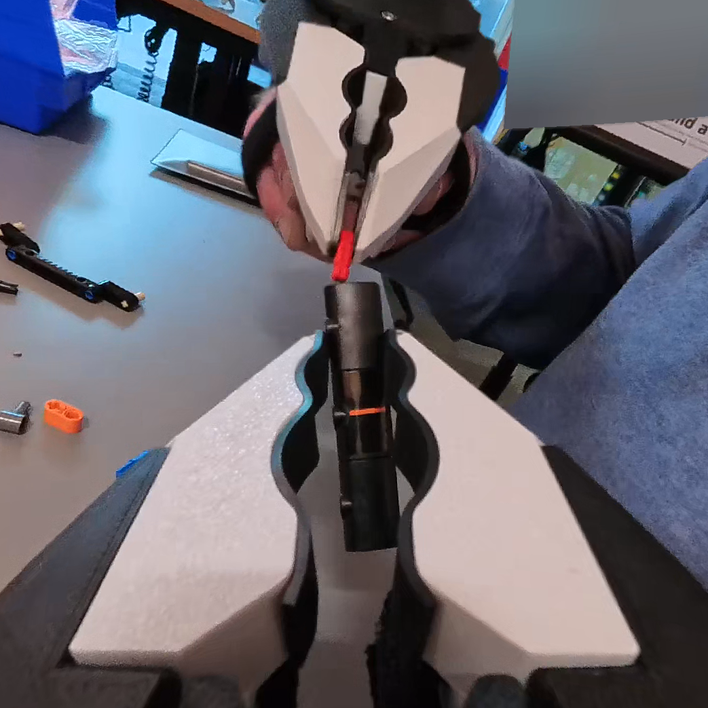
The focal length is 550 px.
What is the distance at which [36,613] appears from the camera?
65mm

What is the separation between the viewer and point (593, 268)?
1.168ft

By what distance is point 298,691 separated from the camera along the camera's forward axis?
0.556ft

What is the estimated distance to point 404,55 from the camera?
222 mm

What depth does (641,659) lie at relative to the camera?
0.06 meters

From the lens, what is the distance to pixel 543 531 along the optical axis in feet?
0.25

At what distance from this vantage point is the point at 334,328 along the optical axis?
0.15m

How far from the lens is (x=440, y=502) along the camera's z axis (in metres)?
0.08

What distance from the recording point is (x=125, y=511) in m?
0.08
